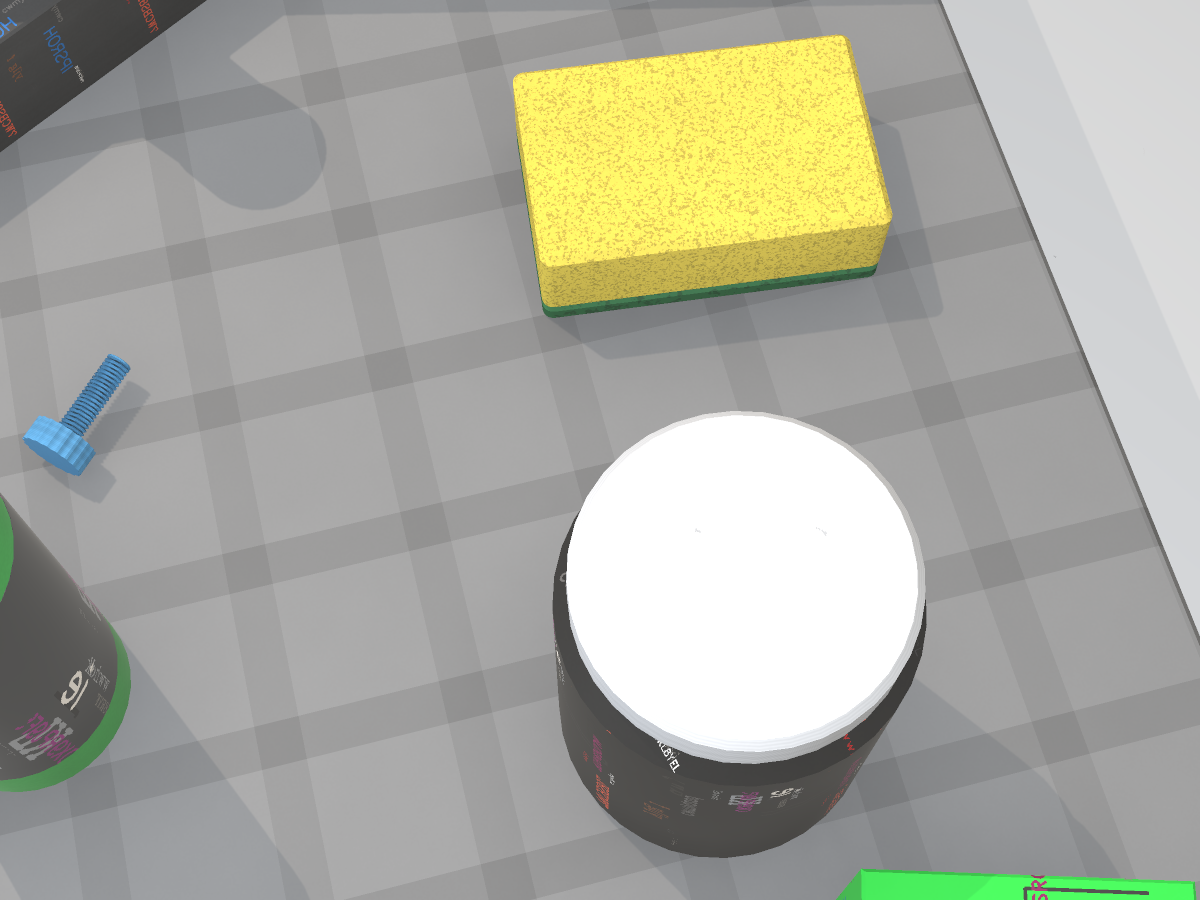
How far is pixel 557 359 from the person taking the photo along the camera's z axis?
1.727 feet

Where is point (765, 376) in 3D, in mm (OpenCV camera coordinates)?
(49, -22, 525)

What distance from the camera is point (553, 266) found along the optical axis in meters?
0.502

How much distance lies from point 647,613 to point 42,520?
214 mm

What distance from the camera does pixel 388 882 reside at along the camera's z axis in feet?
1.529

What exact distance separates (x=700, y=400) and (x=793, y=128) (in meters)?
0.085

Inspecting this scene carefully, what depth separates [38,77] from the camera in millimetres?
542

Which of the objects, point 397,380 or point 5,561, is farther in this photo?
point 397,380

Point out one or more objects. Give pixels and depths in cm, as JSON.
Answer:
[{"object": "sponge", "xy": [699, 175], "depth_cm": 51.1}]

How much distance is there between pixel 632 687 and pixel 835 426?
6.71 inches

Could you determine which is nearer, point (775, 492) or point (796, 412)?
point (775, 492)

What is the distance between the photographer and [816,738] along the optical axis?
0.368m

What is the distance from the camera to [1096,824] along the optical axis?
473 millimetres

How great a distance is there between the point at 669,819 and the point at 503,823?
62mm

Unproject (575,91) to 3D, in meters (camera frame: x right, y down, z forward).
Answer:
(-0.007, -0.107, 0.523)

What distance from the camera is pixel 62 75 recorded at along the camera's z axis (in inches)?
21.64

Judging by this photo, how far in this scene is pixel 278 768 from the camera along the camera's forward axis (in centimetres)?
47.8

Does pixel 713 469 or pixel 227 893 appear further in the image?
pixel 227 893
